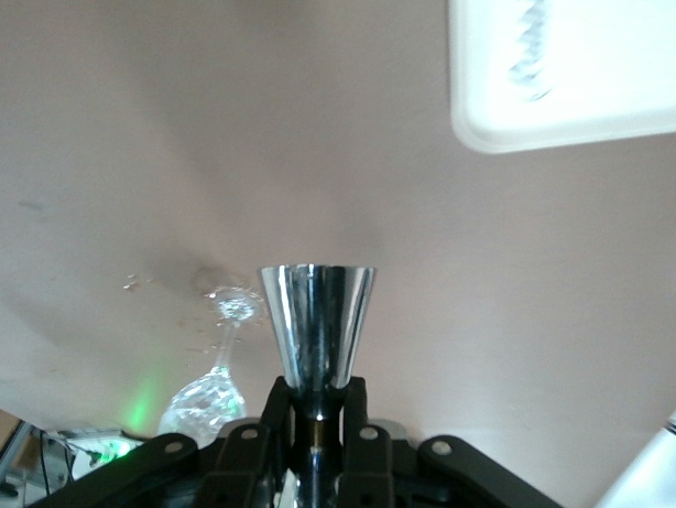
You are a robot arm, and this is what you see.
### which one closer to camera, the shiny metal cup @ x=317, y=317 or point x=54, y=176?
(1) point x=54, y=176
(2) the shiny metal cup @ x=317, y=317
2

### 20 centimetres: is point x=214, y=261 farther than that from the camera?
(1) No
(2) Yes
2

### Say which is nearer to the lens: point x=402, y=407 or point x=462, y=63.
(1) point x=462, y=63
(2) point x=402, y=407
1

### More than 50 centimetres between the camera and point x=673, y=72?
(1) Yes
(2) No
2

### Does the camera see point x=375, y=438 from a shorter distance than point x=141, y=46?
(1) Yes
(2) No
1

